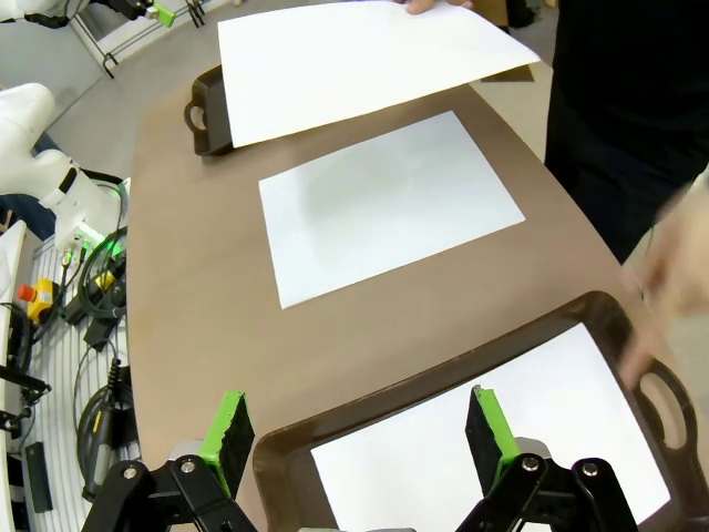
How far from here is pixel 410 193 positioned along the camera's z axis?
1.594 ft

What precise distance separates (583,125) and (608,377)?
37.5cm

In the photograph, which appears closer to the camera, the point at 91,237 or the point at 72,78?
the point at 91,237

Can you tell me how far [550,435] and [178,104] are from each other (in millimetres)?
875

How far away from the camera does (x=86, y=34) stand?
3124mm

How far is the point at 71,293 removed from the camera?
72.2 centimetres

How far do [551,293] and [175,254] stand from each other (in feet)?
1.613

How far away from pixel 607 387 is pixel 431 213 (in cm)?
27.6

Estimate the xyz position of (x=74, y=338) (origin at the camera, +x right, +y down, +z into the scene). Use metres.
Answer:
(-0.610, 0.129, 0.704)

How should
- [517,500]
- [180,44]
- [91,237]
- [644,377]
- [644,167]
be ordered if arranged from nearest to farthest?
1. [517,500]
2. [644,377]
3. [644,167]
4. [91,237]
5. [180,44]

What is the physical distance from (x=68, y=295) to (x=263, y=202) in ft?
1.841

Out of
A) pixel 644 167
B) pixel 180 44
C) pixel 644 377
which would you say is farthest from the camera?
pixel 180 44

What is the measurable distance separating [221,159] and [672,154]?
26.27 inches

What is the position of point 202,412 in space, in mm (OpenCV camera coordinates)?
(-178, 152, 415)

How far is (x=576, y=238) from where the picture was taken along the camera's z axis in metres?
0.406

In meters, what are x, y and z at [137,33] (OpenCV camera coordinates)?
(-2.522, -2.792, 3.473)

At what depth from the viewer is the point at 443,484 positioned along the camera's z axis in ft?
1.071

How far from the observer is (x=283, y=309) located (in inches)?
17.83

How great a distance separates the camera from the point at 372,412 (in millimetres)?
366

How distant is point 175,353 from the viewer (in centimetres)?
46.0

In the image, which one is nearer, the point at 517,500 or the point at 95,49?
the point at 517,500

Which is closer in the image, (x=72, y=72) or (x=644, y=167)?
(x=644, y=167)

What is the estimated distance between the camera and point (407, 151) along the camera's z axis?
0.520m
